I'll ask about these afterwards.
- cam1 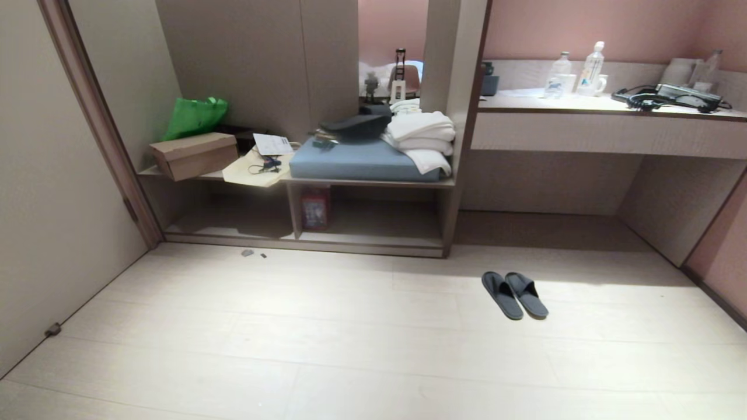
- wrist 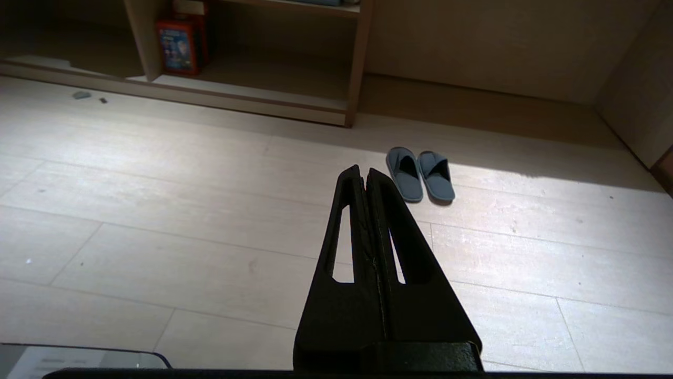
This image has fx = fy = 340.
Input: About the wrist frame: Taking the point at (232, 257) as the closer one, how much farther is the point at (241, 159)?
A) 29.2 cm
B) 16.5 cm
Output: A)
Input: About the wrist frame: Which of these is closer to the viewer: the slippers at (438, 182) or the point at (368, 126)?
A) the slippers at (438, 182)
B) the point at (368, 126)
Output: A)
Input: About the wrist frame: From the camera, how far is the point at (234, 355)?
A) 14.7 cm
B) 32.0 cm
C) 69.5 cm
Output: C)
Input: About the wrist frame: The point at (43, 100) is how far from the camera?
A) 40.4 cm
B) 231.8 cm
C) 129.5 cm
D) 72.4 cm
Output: C)
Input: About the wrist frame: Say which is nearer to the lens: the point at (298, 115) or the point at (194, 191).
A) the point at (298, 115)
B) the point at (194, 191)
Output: B)
